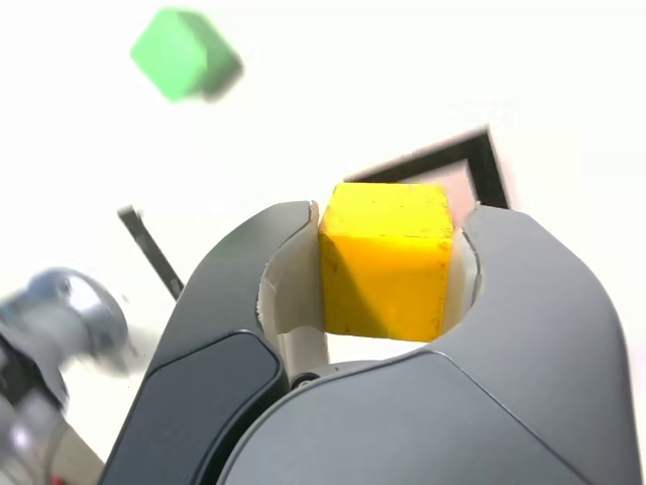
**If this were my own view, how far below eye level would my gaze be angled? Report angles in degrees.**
59

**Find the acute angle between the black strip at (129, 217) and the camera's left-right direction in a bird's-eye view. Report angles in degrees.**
64

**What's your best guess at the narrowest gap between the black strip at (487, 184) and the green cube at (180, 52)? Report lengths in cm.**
9.8

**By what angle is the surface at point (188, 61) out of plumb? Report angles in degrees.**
88

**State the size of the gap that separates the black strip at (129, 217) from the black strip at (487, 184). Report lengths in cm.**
17.8

